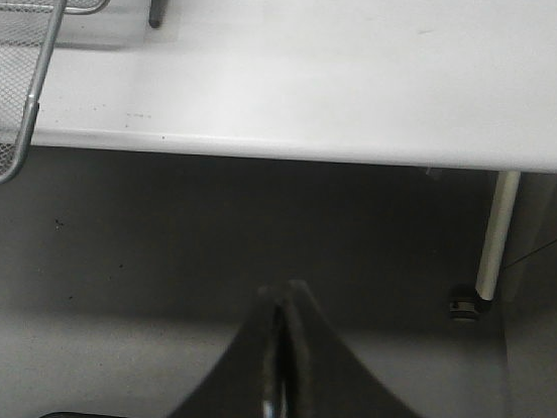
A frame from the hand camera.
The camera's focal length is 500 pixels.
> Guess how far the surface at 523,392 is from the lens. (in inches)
34.5in.
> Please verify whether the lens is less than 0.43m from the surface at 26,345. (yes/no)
No.
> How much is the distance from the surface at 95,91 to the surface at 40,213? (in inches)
33.4in.
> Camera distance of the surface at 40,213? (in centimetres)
116.0cm.
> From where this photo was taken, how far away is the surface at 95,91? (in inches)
16.5in.
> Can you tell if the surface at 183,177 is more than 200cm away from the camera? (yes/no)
No.
